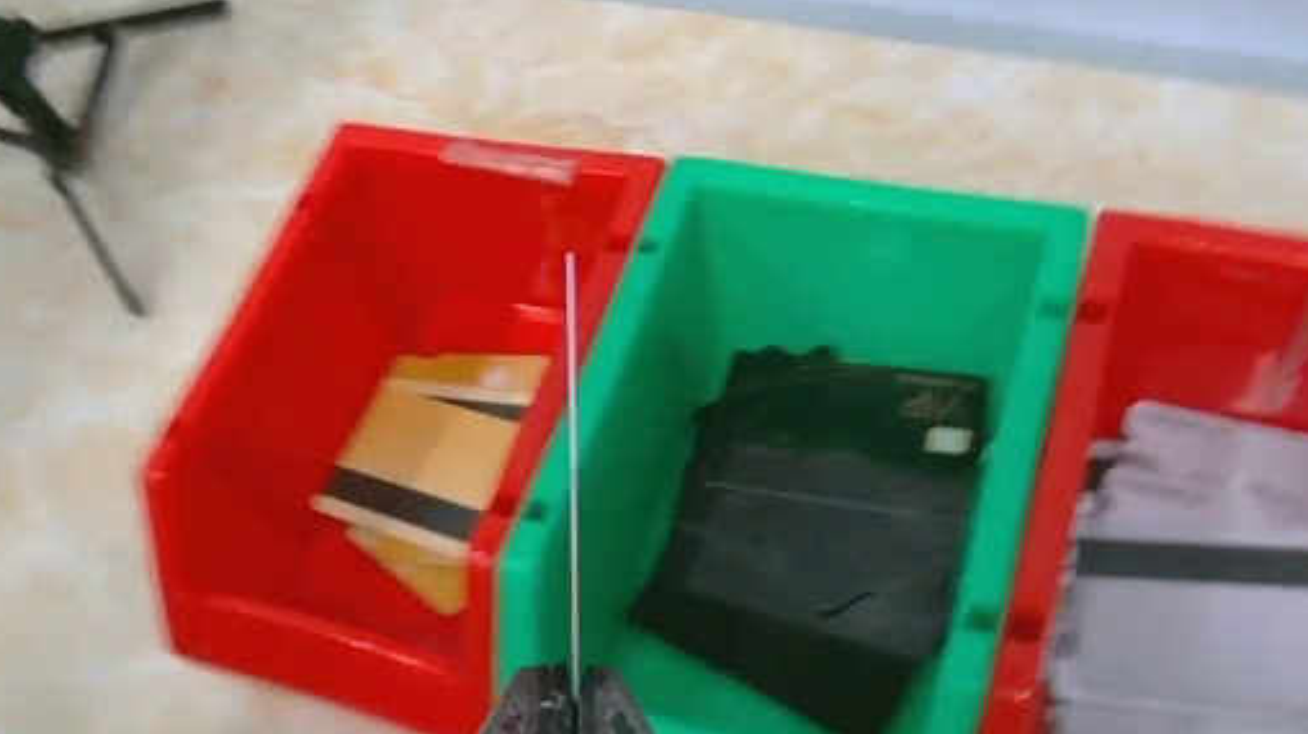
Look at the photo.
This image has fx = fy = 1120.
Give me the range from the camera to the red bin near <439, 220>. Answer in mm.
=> 381 millimeters
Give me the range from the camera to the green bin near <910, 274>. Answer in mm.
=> 330 millimeters
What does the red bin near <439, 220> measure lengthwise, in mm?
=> 180 millimeters
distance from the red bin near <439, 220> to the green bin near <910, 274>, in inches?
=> 6.3 inches
